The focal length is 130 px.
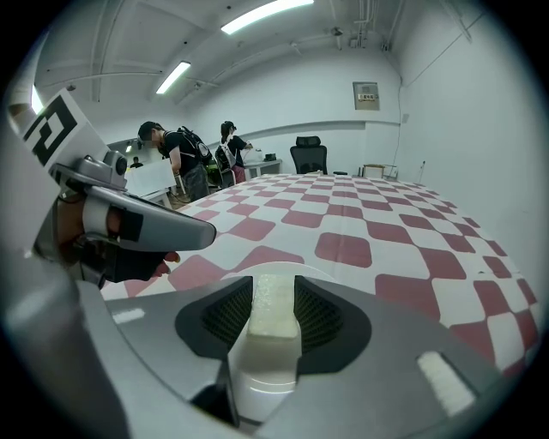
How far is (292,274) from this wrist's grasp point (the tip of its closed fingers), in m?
0.051

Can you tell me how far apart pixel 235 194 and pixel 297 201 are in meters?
0.267

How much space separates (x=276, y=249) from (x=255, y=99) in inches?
134.72

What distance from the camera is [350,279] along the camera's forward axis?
0.133m

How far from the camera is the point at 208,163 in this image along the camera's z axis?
1.225 m

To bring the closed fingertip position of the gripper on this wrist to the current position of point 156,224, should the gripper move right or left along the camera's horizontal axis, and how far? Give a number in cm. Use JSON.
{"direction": "left", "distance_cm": 8.6}

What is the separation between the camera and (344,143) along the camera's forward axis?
2.115 metres

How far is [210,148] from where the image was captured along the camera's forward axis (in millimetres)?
3481

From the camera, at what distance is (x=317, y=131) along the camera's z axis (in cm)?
223.3

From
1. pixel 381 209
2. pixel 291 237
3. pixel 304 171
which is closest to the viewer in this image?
pixel 291 237

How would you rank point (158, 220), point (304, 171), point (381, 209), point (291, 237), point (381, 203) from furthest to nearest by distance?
1. point (304, 171)
2. point (381, 203)
3. point (381, 209)
4. point (291, 237)
5. point (158, 220)

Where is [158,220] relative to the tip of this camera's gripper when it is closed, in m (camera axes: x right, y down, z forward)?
(-0.084, -0.049, -0.024)

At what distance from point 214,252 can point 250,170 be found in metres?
3.433

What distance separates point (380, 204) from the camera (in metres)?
0.303

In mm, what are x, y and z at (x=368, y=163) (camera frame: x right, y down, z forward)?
(1752, -978, 2037)

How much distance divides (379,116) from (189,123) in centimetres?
524.5

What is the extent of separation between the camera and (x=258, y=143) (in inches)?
113.30

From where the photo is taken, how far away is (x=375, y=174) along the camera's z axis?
187.0 cm

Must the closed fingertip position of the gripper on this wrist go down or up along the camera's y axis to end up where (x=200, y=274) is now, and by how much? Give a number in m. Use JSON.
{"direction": "down", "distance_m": 0.031}

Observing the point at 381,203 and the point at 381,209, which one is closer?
the point at 381,209

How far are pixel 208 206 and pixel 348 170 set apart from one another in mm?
2671

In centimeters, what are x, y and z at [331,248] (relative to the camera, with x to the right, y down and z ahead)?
(8.7, 5.0, 18.7)

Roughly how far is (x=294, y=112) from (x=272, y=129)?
2.053ft

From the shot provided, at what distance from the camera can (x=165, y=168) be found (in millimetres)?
859

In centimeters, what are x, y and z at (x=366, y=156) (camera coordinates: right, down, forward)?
(170.5, -109.7, 200.2)

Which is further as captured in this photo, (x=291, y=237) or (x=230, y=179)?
(x=230, y=179)

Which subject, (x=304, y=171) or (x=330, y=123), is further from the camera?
(x=330, y=123)
